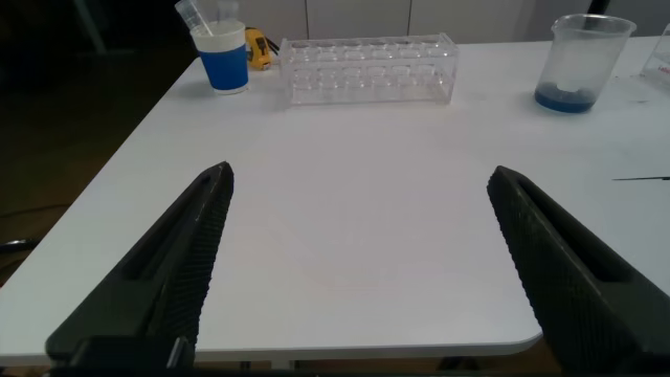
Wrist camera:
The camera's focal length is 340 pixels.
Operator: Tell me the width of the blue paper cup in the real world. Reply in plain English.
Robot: Something like 2.5 inches.
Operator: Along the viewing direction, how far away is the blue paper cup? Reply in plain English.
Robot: Its depth is about 18.8 inches.
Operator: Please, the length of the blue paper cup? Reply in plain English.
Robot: It's about 3.9 inches long.
